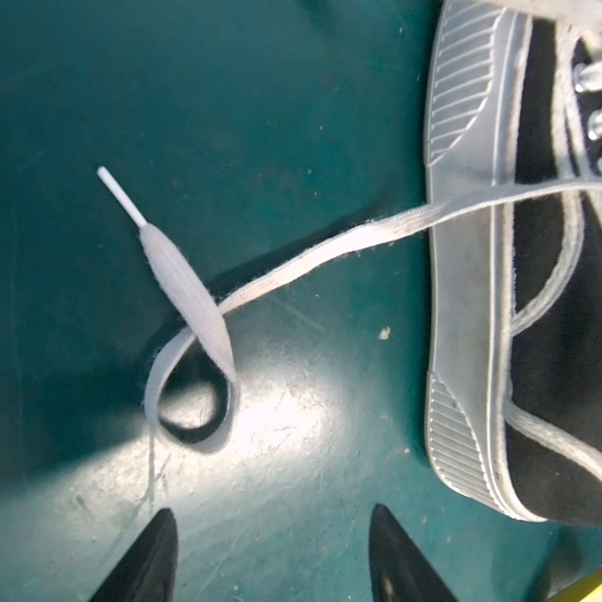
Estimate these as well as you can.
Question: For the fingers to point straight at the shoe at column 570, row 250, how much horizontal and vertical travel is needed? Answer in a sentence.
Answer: Aligning the claw with the shoe at column 570, row 250 in the end effector's frame takes 9.8 cm right and 5.4 cm up.

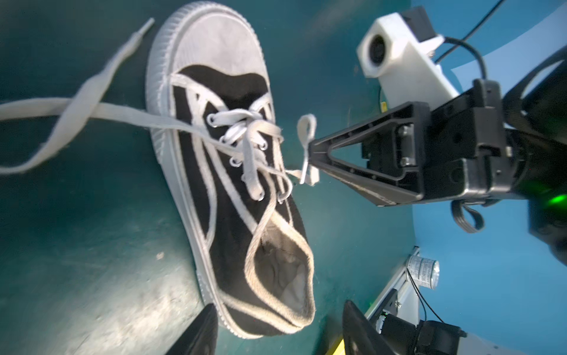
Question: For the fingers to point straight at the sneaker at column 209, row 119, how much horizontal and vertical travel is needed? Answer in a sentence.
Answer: Aligning the claw with the sneaker at column 209, row 119 in the end effector's frame takes 4.4 cm left and 7.0 cm up.

